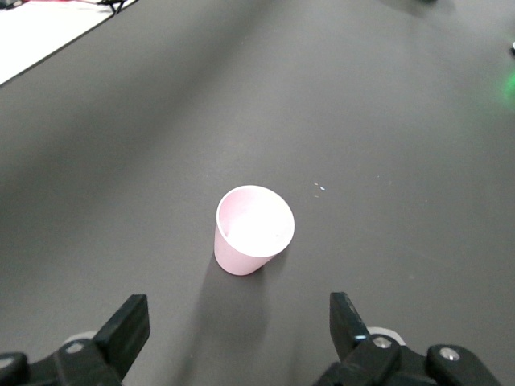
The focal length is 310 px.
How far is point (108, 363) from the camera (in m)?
0.113
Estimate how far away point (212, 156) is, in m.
0.425
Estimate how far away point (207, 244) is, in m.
0.355
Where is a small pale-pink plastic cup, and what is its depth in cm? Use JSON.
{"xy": [253, 229], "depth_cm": 35.3}
